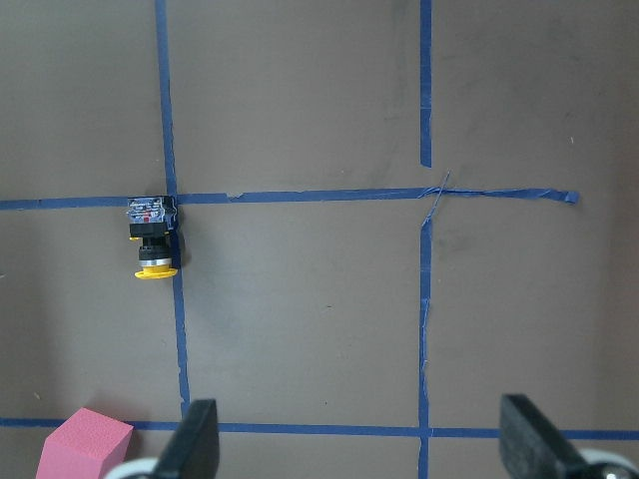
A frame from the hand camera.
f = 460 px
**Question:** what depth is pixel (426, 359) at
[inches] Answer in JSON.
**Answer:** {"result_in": 17.7}

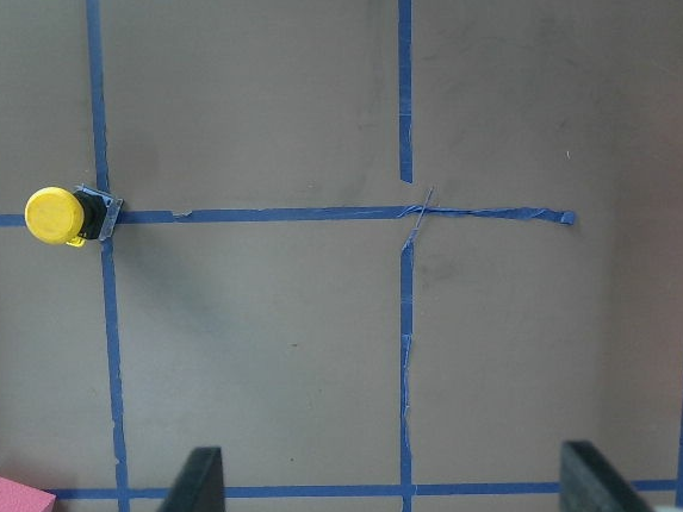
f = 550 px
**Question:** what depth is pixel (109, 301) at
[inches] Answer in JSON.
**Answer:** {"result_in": 17.9}

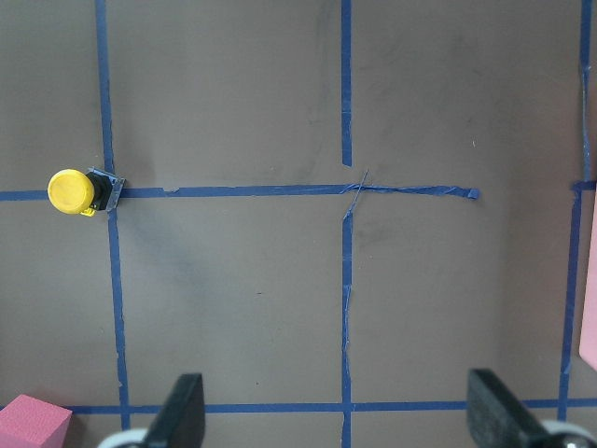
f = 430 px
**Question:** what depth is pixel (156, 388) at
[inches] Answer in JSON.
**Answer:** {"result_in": 18.6}

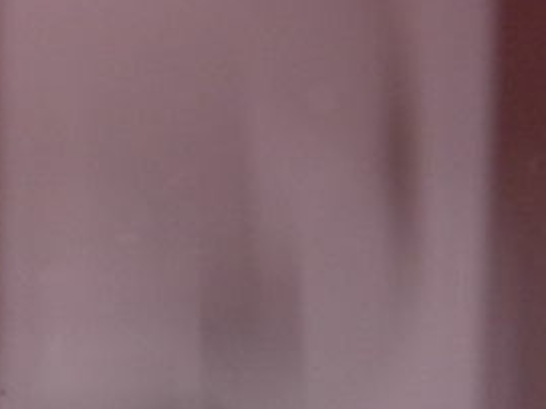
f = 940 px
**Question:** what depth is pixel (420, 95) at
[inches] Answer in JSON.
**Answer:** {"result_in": 7.4}

